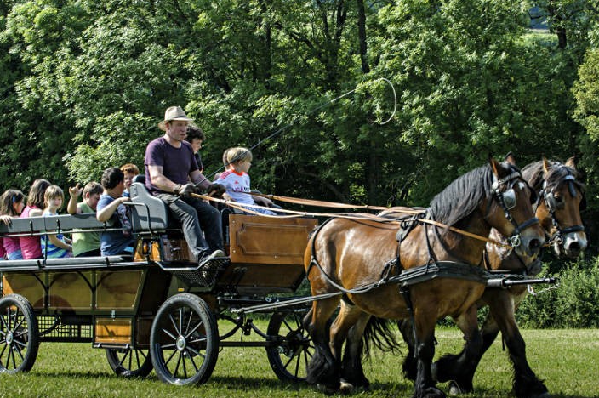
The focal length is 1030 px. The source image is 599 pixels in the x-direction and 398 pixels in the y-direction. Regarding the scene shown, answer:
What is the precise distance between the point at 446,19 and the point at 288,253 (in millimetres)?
19229

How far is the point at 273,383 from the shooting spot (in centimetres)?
1039

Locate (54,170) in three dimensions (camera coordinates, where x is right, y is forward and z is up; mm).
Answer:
(-7597, 32247, 883)

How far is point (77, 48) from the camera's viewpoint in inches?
1254

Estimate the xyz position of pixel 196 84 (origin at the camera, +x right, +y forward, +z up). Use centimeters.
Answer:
(-292, 2952, 327)

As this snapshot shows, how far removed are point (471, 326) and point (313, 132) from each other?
68.6 feet

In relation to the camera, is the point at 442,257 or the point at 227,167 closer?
the point at 442,257

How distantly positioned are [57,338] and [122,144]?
1743cm

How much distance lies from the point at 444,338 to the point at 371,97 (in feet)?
34.1

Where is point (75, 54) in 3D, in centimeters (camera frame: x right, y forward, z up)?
(-683, 3168, 440)

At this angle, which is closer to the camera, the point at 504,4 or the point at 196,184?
the point at 196,184

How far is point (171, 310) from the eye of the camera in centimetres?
989

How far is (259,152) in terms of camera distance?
2997cm

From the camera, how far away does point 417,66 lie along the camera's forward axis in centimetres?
2776

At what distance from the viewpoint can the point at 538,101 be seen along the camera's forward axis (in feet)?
93.8

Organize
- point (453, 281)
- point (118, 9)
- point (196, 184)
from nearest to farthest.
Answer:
point (453, 281), point (196, 184), point (118, 9)

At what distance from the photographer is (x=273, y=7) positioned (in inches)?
1180

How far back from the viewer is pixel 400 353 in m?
10.4

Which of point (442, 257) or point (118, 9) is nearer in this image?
point (442, 257)

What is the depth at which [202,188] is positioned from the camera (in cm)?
996

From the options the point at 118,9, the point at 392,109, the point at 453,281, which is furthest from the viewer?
the point at 118,9

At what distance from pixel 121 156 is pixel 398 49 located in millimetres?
8044

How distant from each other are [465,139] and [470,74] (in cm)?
173
